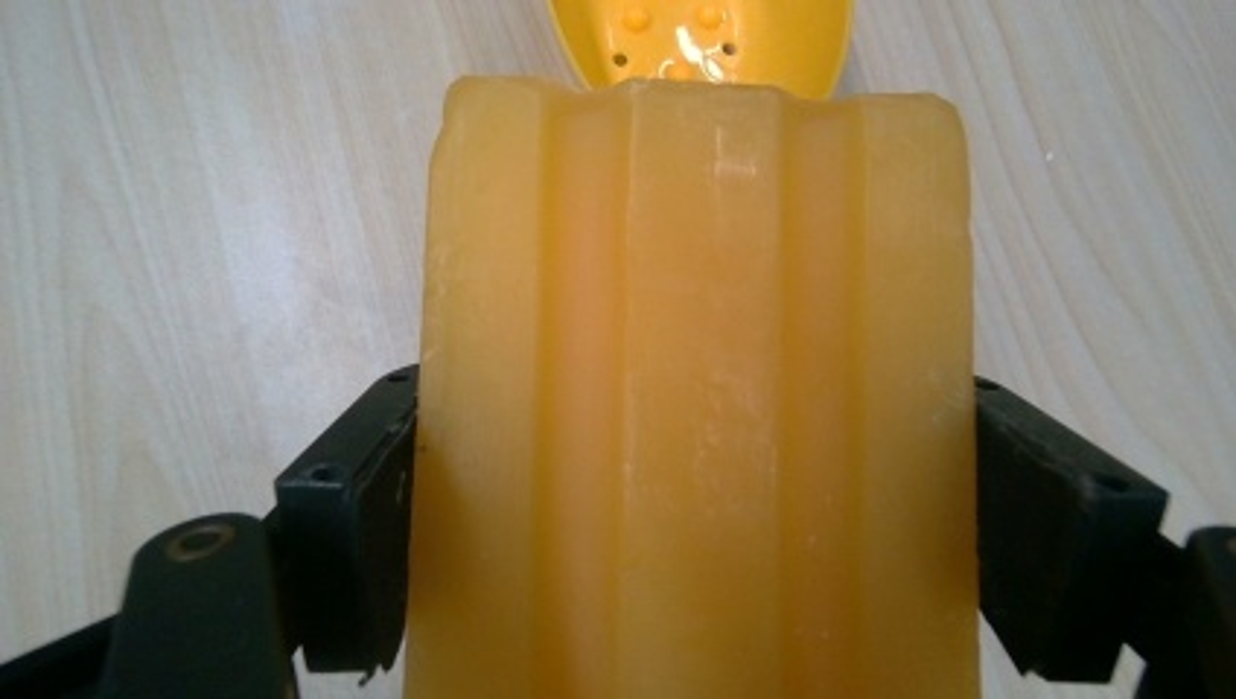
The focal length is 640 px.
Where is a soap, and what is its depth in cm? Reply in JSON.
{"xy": [692, 502], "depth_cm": 7.1}
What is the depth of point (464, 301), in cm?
7.5
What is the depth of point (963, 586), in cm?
7.4
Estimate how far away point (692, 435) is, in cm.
7.1
